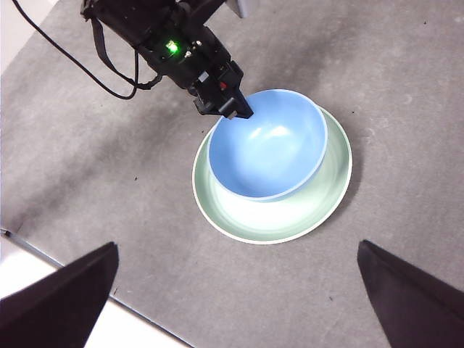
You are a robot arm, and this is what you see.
Fingertips: closer than 200 millimetres to the blue bowl at (263, 156)? Return JSON.
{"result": false}
From the jaws, how far left or right is the green plate at (249, 221)? Give it in mm. Return JSON. Use signs: + is right.
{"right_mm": 14}
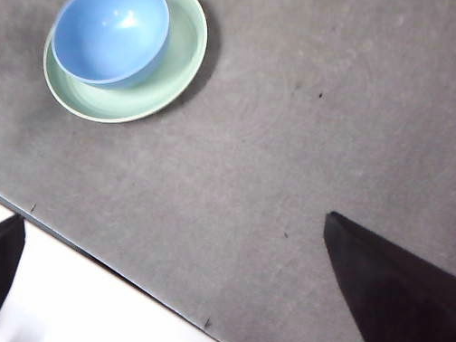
Fingertips: closer than 300 millimetres to the green plate at (91, 102)? Return JSON.
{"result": false}
From the jaws, how far left or right is the blue bowl at (111, 27)? Give it in mm. Return JSON. Count right as positive.
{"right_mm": -77}
